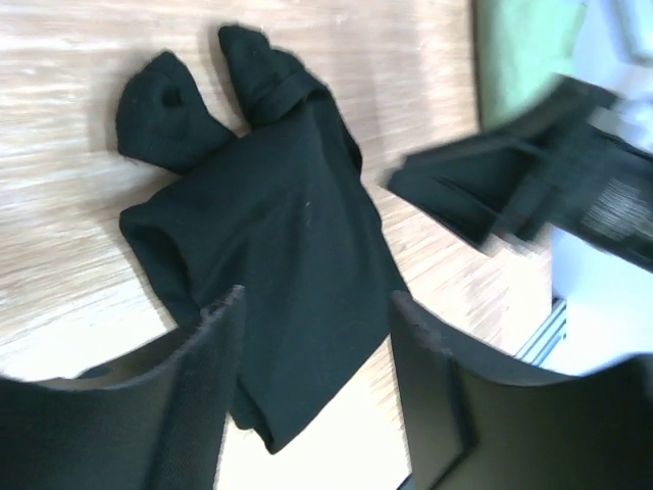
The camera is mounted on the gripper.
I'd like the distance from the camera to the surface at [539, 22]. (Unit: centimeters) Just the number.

44.0

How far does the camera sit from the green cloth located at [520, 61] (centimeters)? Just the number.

42.1

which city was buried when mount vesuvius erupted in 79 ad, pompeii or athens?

it was pompeii that got buried by the eruption.

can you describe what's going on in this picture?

a crumpled piece of black fabric is lying on a light wood-grain surface, with two dark gripper fingers in the foreground. another dark, blurry mechanical-looking part reaches in from the right. there's also something green near the top right, next to a pale bluish-white area.

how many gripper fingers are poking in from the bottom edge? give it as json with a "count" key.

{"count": 2}

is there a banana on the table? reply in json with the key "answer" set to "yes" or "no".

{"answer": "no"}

